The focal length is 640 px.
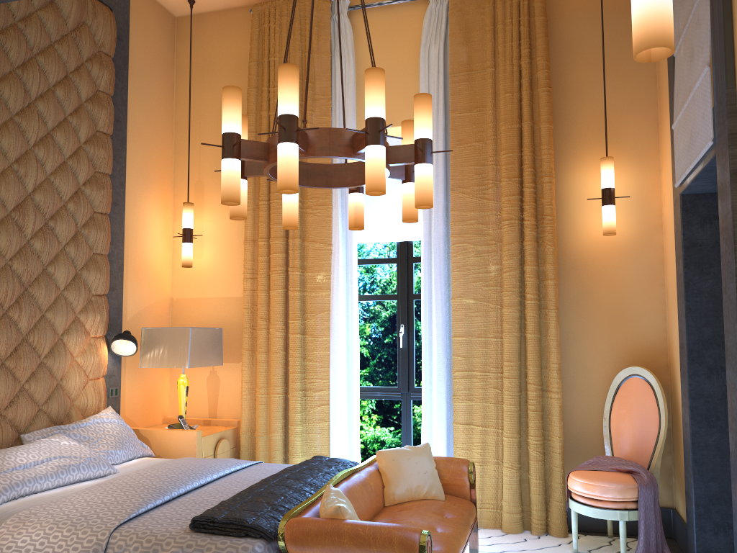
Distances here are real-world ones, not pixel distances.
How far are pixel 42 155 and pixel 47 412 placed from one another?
1.62 metres

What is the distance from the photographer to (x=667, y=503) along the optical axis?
4.30 metres

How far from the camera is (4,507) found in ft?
10.2

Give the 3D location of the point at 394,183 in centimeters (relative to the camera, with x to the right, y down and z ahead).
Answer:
(21, -87, 523)

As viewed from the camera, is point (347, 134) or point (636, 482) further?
point (636, 482)

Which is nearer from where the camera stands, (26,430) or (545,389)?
(26,430)

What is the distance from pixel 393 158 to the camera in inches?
119

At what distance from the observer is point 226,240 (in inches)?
212

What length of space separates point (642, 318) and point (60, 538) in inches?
147

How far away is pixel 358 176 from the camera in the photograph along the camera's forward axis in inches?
132

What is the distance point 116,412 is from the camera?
4.69 m

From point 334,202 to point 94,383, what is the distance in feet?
7.13

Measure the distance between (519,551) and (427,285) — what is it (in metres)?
1.91

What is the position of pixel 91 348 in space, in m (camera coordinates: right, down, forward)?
(-1.91, 0.41, 4.40)

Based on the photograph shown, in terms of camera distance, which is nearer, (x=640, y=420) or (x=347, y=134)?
(x=347, y=134)

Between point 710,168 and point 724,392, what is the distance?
4.17 ft

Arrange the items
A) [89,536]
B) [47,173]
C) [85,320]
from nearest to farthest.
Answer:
[89,536] < [47,173] < [85,320]

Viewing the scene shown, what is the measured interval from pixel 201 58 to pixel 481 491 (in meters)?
4.25

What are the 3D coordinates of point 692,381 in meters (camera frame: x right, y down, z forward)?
(1.82, 0.51, 3.58)

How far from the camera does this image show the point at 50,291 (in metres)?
4.04

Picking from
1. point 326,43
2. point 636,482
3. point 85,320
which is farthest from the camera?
point 326,43

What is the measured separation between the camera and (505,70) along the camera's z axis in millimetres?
4615

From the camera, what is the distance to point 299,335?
491 cm
